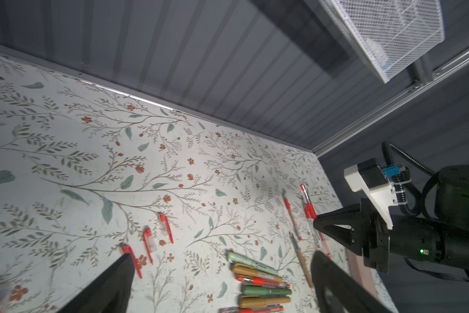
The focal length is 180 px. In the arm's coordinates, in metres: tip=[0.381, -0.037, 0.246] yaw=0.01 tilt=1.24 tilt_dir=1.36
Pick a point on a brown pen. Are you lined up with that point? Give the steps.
Brown pen: pixel (243, 269)
Going straight down, the gripper lands at: (130, 298)
Gap right in the image ≈ 0.191 m
Gap up in the image ≈ 0.049 m
Image right, in the arm's axes = (cos(yaw), sin(yaw)) = (cos(0.01), sin(0.01)) = (1.000, 0.010)
Image up, in the arm's axes = (-sin(yaw), cos(yaw)) = (-0.010, 1.000)
Move = gap right * image right + gap up * image up = 0.191 * (1.000, 0.010) + 0.049 * (-0.010, 1.000) = (0.191, 0.051) m
Goal = tip + move = (0.381, -0.037) + (0.191, 0.051) = (0.572, 0.014) m
Distance to move = sqrt(0.191^2 + 0.051^2) = 0.198 m
Lined up (within 0.02 m)? 0.198 >= 0.02, so no
